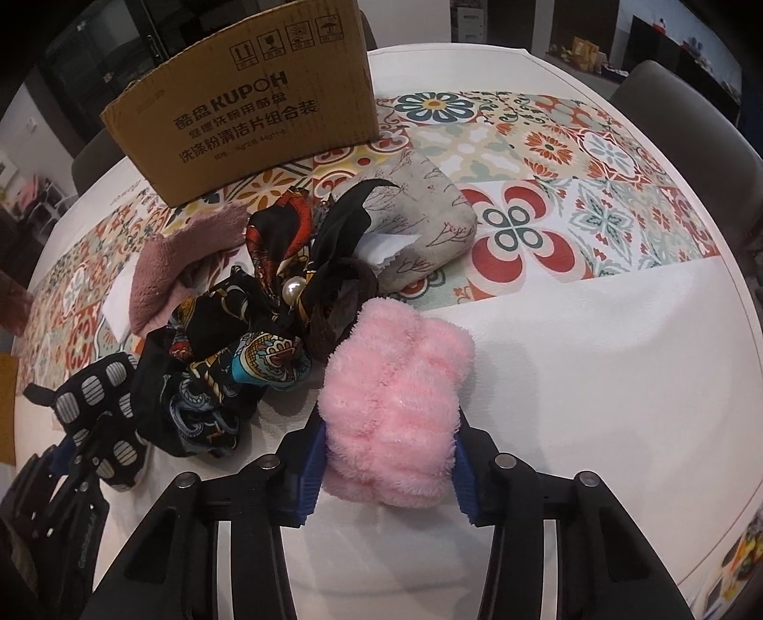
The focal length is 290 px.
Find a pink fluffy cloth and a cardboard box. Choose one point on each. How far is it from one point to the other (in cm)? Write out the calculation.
Pink fluffy cloth: pixel (387, 399), depth ≈ 9.7 cm
Cardboard box: pixel (274, 89), depth ≈ 15.7 cm
Difference in the image plane ≈ 22.4 cm
Depth difference = 15.7 − 9.7 = 6.0 cm
Total distance = √(difference in the image plane² + depth difference²) = √(22.4² + 6.0²) = 23.2 cm
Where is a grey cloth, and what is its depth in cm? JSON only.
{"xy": [427, 205], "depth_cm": 16.3}
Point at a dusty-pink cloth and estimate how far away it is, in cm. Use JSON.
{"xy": [157, 291], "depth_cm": 16.4}
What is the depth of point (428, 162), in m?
0.170
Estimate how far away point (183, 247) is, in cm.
16.0
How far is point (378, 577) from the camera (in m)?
0.112
